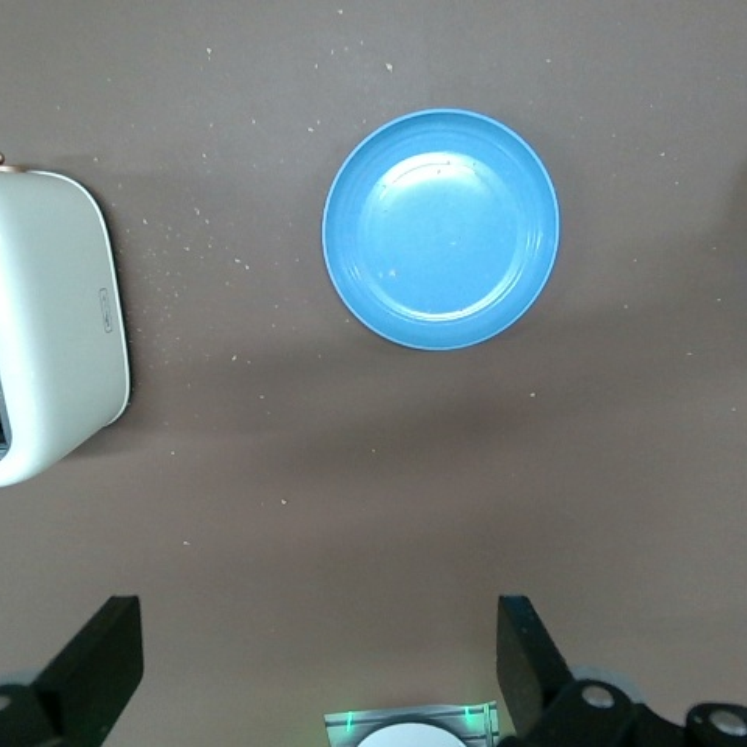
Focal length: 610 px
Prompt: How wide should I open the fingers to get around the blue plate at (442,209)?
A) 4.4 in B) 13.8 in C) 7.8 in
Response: C

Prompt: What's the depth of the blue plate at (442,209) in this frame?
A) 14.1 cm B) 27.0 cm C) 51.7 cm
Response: C

